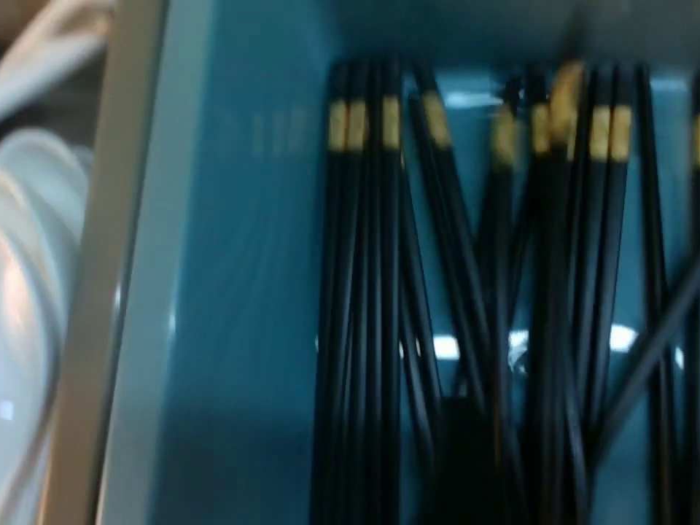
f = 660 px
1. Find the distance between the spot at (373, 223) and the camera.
24.2 centimetres
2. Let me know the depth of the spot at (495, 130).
24.7 centimetres
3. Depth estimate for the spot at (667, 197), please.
23.3 centimetres
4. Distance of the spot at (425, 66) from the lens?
25.4 centimetres
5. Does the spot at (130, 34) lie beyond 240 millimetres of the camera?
no
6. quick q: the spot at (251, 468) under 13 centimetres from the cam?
no
